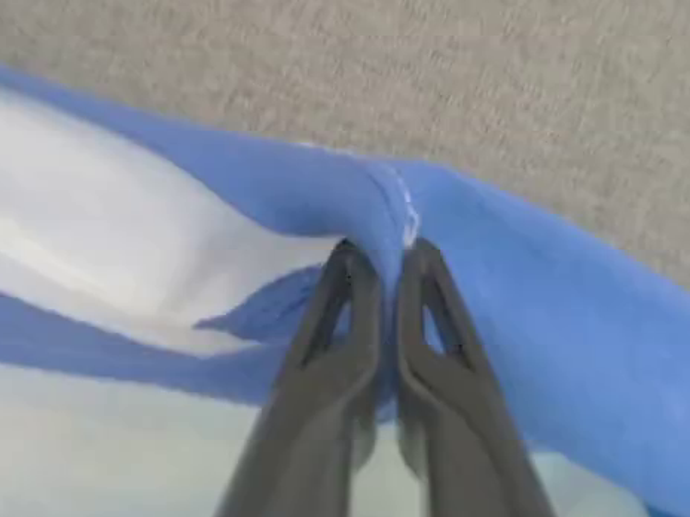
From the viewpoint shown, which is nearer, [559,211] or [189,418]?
[189,418]

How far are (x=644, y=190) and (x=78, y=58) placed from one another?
0.390 feet

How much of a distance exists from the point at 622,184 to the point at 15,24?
5.05 inches

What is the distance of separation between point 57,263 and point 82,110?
27 mm

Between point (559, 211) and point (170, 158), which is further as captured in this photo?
point (559, 211)

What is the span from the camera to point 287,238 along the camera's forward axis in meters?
0.124

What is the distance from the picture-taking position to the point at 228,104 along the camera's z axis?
0.145 meters

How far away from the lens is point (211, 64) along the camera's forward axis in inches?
5.77

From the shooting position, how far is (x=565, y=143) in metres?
0.151

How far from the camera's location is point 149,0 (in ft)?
0.485

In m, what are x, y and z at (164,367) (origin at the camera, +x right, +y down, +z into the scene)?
(-0.030, 0.018, 0.126)

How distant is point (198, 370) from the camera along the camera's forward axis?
12.5 centimetres

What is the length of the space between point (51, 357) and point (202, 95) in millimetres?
57

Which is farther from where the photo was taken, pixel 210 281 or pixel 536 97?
pixel 536 97

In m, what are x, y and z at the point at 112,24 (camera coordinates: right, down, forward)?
(-0.047, -0.048, 0.146)

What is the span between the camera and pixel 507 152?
5.88 inches

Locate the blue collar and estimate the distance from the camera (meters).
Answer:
[299, 183], 0.119 meters

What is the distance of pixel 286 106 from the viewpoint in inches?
5.77
